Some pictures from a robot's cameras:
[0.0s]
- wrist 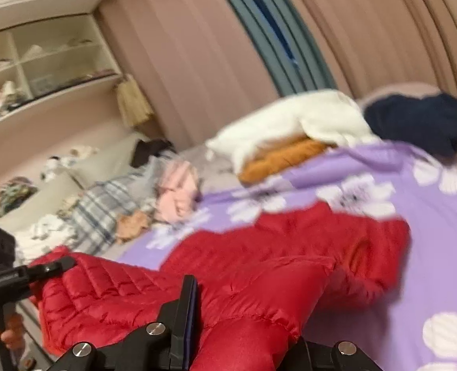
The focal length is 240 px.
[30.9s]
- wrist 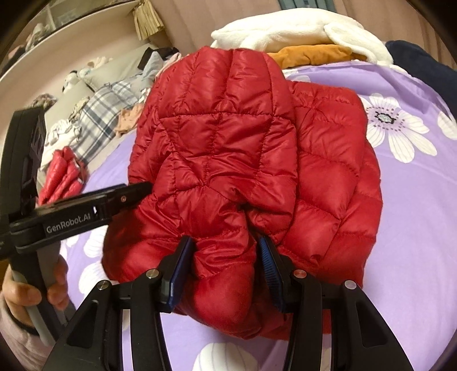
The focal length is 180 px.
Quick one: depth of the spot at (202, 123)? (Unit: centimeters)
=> In camera coordinates, the spot at (202, 123) has a depth of 11.4 cm.
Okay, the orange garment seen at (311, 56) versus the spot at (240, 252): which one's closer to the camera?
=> The orange garment seen at (311, 56) and the spot at (240, 252) differ in depth, and the closer of them is the spot at (240, 252).
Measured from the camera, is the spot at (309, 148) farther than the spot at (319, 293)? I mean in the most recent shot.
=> Yes
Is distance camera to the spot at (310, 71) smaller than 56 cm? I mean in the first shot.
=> No
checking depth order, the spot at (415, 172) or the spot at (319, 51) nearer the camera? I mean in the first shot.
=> Of the two, the spot at (415, 172) and the spot at (319, 51), the one nearest the camera is the spot at (415, 172).
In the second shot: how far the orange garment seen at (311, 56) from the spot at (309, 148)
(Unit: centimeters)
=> distance from the orange garment seen at (311, 56) to the spot at (309, 148) is roughly 34.8 cm
